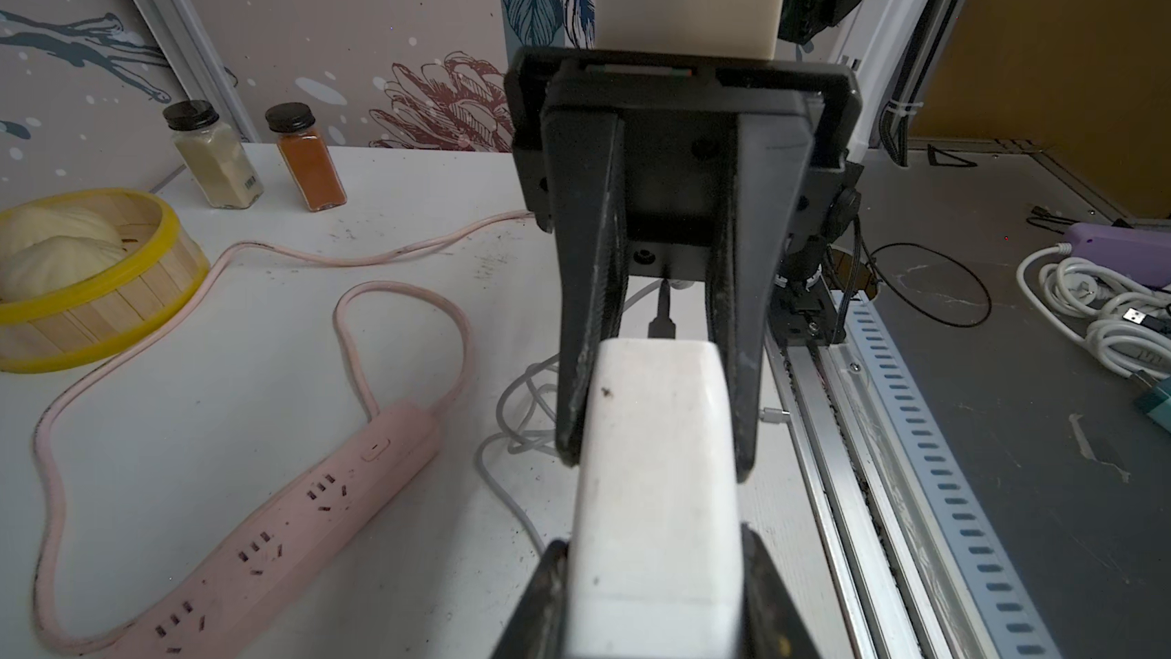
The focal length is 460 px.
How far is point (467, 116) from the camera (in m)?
0.726
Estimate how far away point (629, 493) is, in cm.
8.0
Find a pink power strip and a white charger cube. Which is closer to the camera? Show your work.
Pink power strip: at (178, 645), depth ≈ 24.8 cm
White charger cube: at (655, 534), depth ≈ 7.7 cm
Depths: 7.7 < 24.8
Closer to the camera: white charger cube
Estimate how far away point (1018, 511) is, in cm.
35.4
